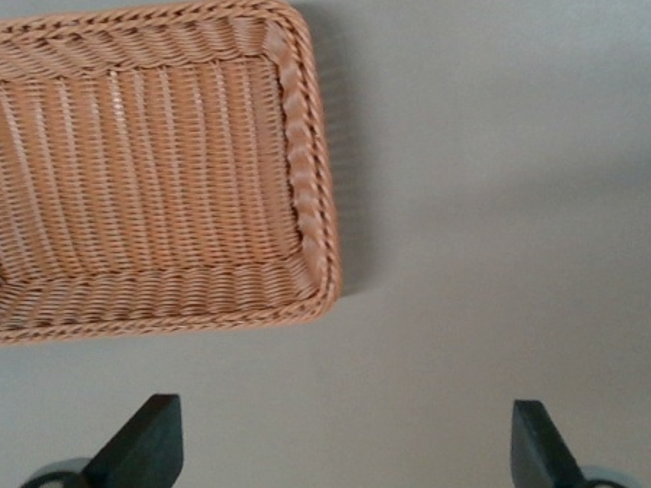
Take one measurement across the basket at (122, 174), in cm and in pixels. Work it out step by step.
Actual span ≈ 24.6 cm
Edges: (107, 11), (131, 333)
Span in pixels = sqrt((131 - 107)^2 + (333 - 11)^2) = 323 px
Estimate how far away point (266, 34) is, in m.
0.418
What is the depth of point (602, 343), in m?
0.513
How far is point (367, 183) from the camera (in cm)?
47.9
